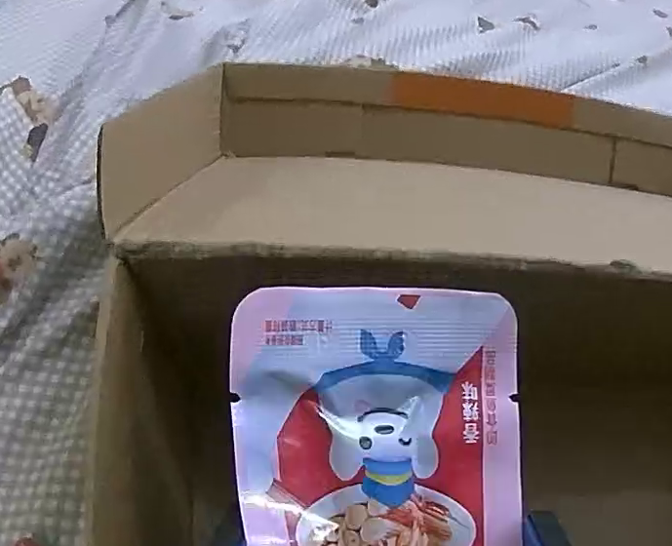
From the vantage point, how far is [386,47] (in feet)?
1.68

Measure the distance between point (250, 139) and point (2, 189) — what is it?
16.2cm

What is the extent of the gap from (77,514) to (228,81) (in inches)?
8.28

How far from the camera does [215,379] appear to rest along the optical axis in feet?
0.70

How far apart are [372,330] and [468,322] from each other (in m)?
0.02

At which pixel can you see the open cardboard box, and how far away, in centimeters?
[581,321], 16.4 centimeters

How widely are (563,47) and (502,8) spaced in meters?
0.11

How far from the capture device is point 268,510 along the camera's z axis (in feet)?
0.34

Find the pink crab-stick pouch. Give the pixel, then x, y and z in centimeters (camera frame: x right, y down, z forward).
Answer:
(375,535), at (0.7, 4.8, 10.3)

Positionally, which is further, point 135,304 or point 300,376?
point 135,304

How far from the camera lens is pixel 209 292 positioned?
0.481ft

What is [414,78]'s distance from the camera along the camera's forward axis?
0.954 feet

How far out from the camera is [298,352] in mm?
114

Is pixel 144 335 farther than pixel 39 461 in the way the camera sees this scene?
No

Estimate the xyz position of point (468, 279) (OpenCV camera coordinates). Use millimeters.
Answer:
(32, 1, 142)

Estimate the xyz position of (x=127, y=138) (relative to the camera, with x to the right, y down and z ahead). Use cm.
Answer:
(-5.5, -3.6, 14.9)

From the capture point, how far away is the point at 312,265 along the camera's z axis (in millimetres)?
137

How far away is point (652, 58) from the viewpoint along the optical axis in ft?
1.76

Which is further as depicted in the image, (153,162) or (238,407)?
(153,162)
